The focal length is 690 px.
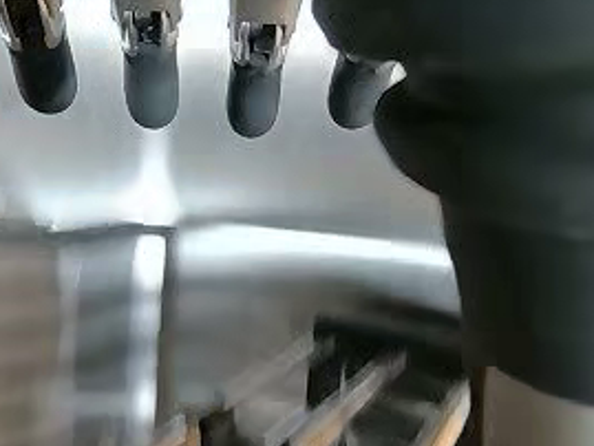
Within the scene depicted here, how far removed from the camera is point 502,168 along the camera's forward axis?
6.5 centimetres

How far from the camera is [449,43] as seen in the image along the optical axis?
0.062 m

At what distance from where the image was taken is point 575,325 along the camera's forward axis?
70 mm

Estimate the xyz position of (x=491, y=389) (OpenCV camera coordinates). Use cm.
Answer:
(2.2, 1.9, 8.2)

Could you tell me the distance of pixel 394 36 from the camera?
6.6 cm

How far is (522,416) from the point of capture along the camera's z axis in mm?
79

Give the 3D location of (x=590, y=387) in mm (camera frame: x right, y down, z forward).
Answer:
(28, 16, 72)

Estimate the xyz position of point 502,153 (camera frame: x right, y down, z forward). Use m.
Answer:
(0.018, -0.006, 0.064)

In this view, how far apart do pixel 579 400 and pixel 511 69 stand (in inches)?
1.36

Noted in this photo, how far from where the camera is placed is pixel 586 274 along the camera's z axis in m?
0.067

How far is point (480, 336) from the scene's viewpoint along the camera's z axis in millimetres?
79

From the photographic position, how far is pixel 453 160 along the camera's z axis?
0.068 m

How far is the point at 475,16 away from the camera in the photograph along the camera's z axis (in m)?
0.060
